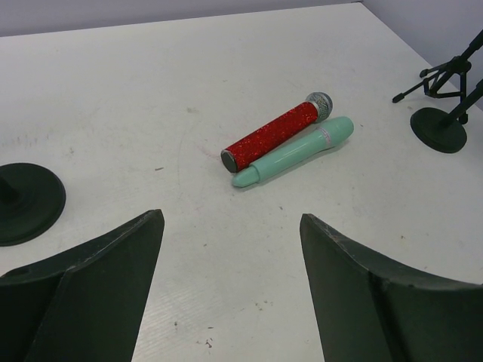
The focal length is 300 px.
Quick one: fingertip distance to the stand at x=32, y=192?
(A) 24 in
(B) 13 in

B

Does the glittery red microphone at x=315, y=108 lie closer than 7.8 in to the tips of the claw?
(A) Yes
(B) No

B

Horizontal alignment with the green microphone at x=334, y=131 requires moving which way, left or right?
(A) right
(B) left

A

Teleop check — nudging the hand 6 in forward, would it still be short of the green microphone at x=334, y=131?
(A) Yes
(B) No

A

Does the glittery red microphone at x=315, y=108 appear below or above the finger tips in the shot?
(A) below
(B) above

B

